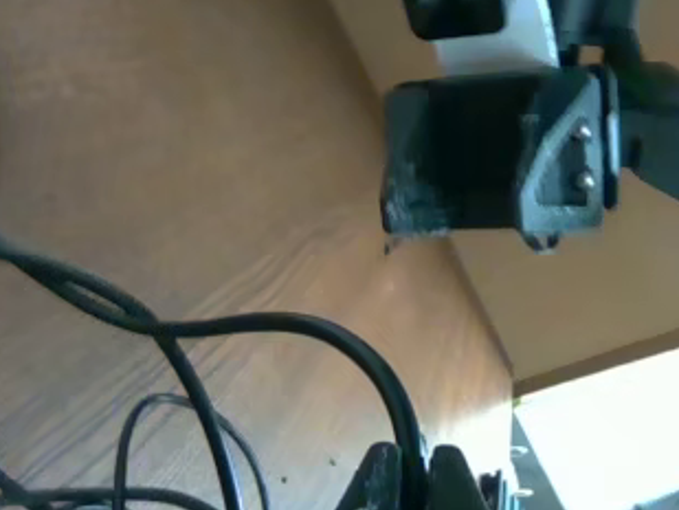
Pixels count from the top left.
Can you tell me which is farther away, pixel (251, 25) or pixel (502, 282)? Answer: pixel (502, 282)
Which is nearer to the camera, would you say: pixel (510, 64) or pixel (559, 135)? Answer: pixel (559, 135)
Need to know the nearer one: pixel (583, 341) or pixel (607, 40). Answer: pixel (607, 40)
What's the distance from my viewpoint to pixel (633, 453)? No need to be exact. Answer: ~1.28 meters
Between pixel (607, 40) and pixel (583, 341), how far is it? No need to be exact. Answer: ~0.75 meters
